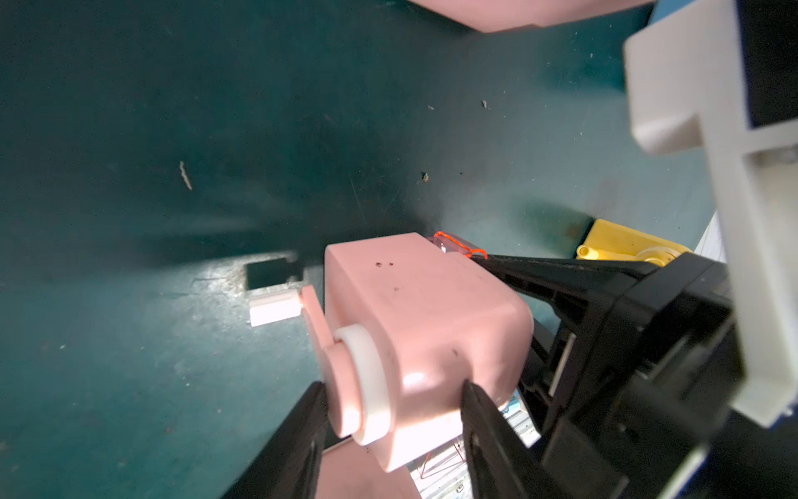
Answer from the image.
Which gripper-frame move puts the fingers right at the pink pencil sharpener @ (414, 311)? Reply in plain English.
Head 0.6 cm to the right, 2.9 cm up and 1.0 cm forward.
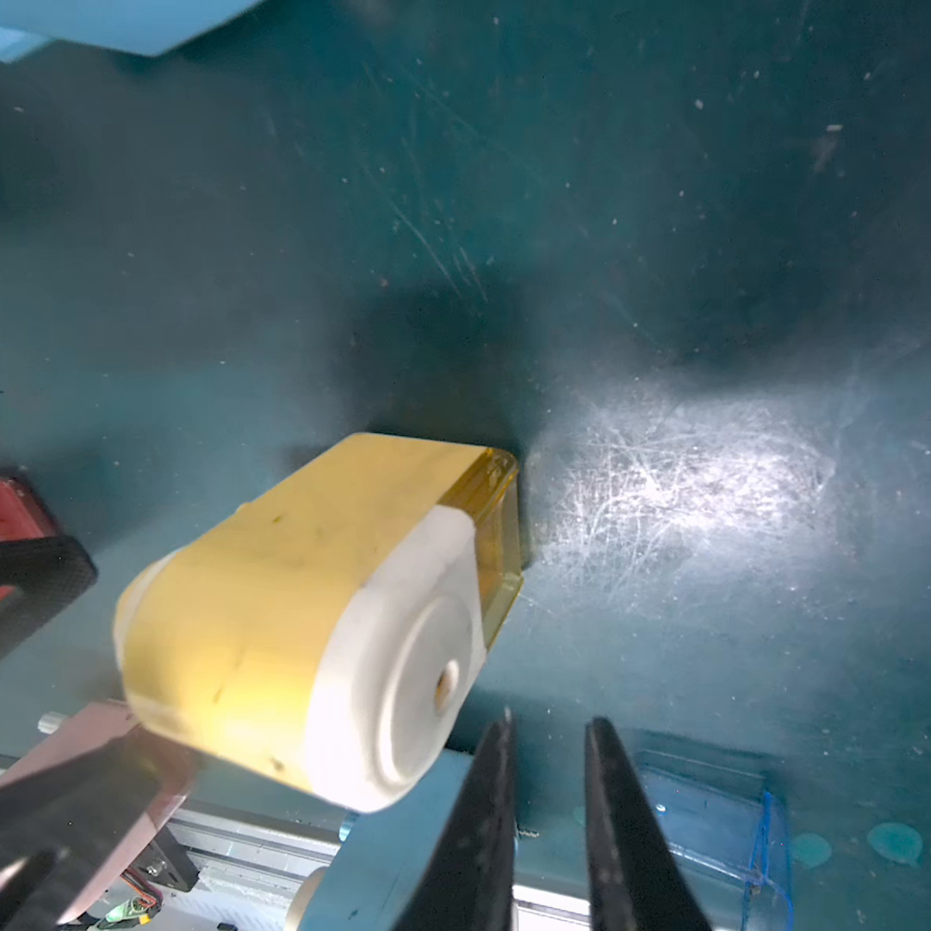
Which gripper-frame move puts the fingers right at the translucent yellow tray @ (500, 533)? Reply in plain English.
Head 0.9 cm to the left, 0.7 cm up and 5.9 cm forward.
